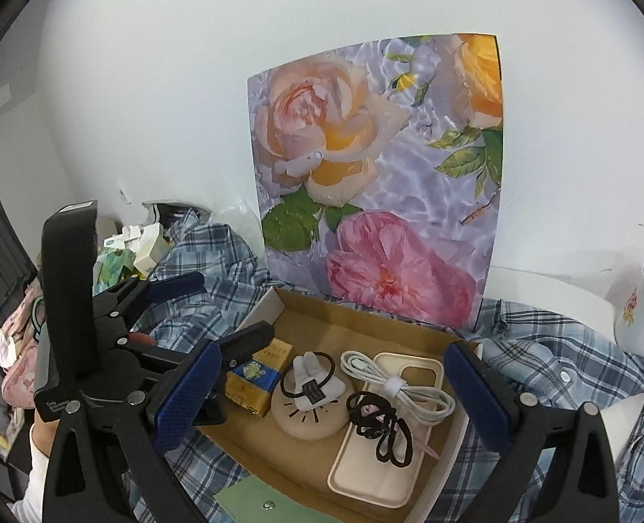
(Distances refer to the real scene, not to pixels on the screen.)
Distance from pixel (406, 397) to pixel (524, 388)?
0.108 metres
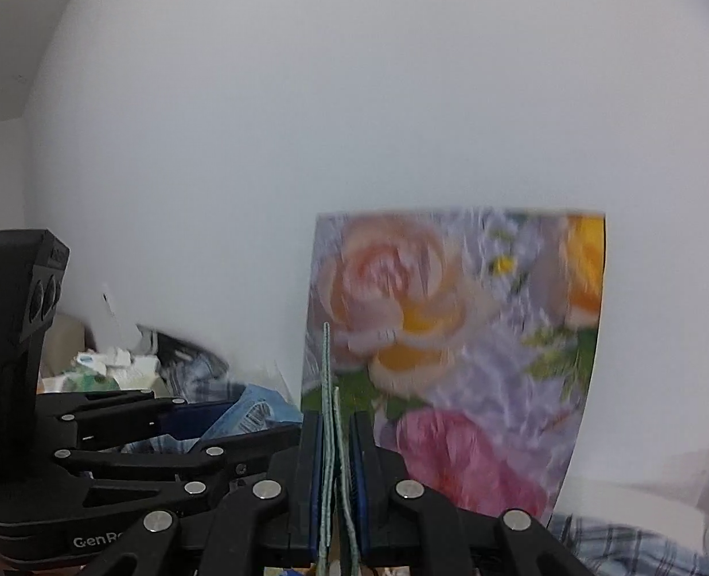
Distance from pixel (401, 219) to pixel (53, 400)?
0.316 metres
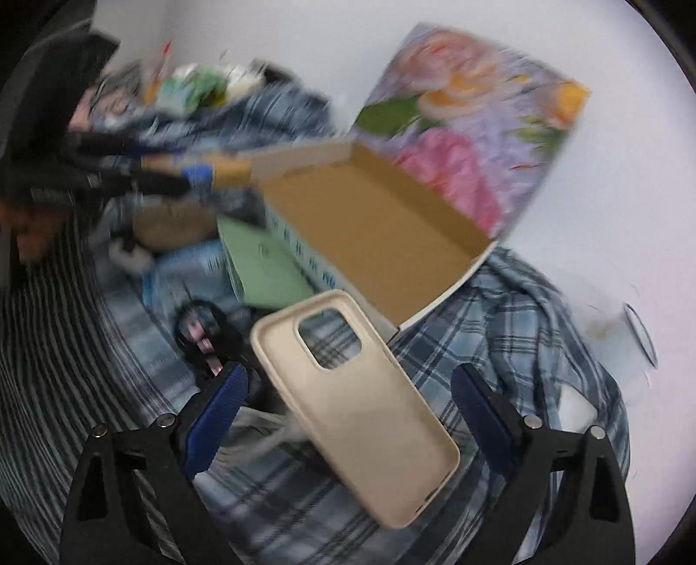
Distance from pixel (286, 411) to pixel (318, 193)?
0.240 metres
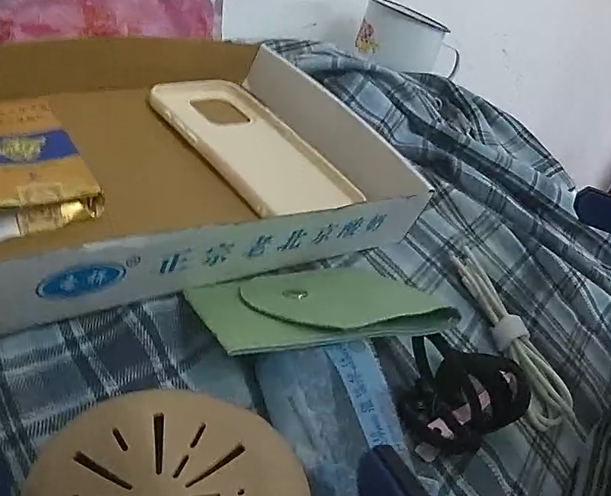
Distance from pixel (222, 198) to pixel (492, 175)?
0.256 metres
